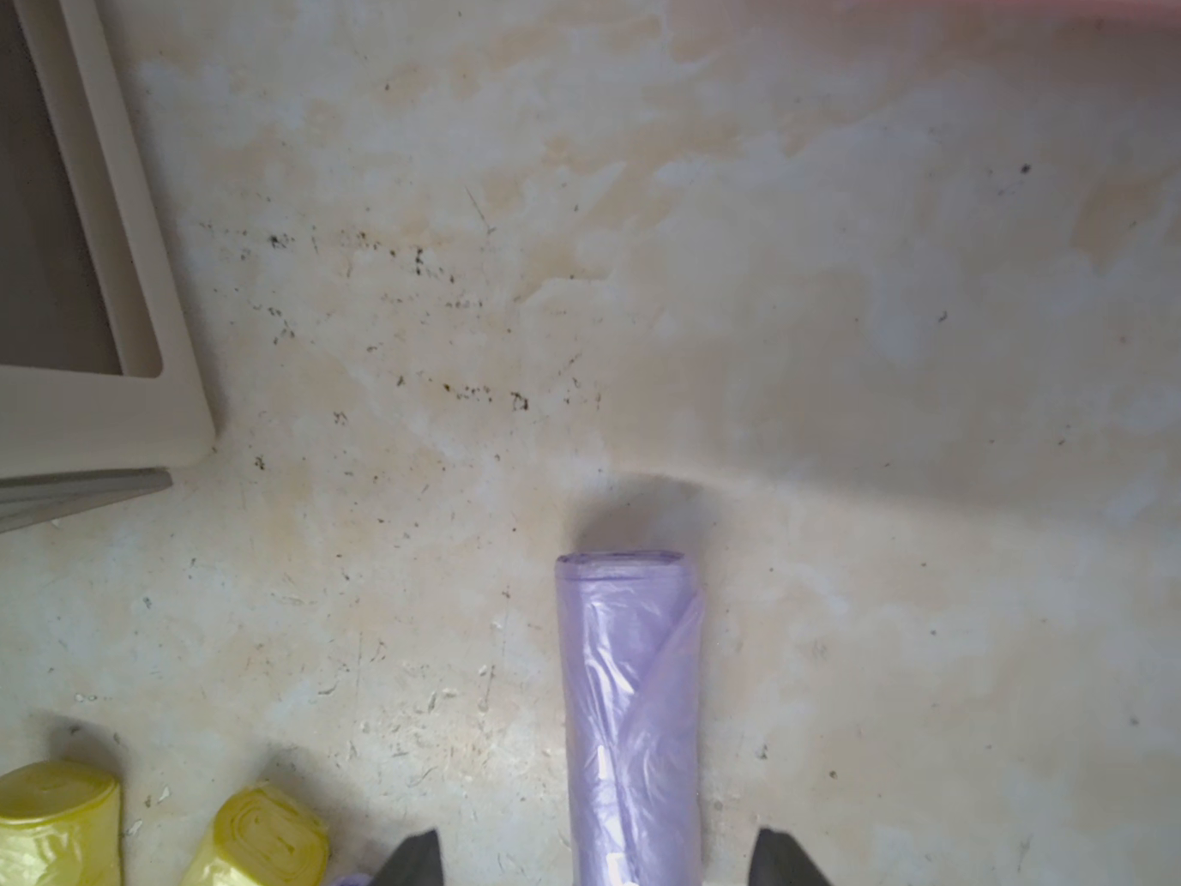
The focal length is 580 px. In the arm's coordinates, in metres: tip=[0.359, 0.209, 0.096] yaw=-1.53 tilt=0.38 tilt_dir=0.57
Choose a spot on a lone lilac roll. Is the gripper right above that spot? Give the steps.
Lone lilac roll: pixel (630, 756)
Spot straight below the gripper: (644, 710)
Offset right in the image ≈ -0.003 m
Offset up in the image ≈ -0.012 m
Image right, in the arm's axes = (cos(yaw), sin(yaw)) = (cos(-1.53), sin(-1.53)) = (0.041, -0.999)
Image up, in the arm's axes = (-sin(yaw), cos(yaw)) = (0.999, 0.041)
Move = offset right × image right + offset up × image up = -0.003 × (0.041, -0.999) + (-0.012) × (0.999, 0.041) = (-0.012, 0.003) m
Target = tip + move = (0.359, 0.209) + (-0.012, 0.003) = (0.347, 0.212) m
Distance to move = √((-0.012)² + 0.003²) = 0.012 m
Lined up (within 0.02 m)? 0.012 < 0.02, so yes
